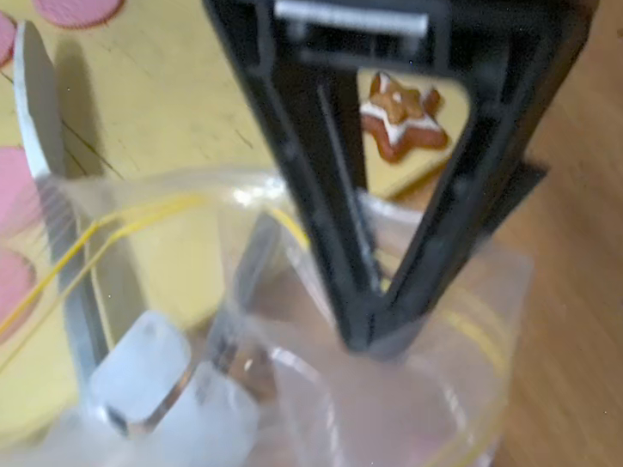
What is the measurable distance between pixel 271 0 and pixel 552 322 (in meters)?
0.204

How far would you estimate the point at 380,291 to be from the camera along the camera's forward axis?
0.432ft

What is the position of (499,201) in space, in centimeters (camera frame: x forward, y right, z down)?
(11.8, 4.0, -0.6)

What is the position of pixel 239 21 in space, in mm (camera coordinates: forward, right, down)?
(110, -12, -36)

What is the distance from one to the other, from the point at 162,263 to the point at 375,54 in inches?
6.75

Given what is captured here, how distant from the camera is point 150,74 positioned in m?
0.314

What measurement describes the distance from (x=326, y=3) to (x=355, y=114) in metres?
0.036

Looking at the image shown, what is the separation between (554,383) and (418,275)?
5.82 inches

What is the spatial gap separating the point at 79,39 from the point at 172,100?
6.0cm

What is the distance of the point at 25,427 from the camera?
22.7 cm

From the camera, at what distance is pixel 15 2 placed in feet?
1.090

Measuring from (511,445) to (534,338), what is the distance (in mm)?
47

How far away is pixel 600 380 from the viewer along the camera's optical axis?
23.7cm

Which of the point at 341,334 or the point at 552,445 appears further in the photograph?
the point at 552,445

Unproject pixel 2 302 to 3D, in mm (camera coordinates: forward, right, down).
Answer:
(249, -120, 26)

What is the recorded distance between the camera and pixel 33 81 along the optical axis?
0.906ft

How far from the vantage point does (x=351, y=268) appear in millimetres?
128

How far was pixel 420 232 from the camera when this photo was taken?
0.119 meters

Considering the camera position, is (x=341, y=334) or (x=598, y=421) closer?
(x=341, y=334)

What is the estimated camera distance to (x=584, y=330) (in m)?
0.249
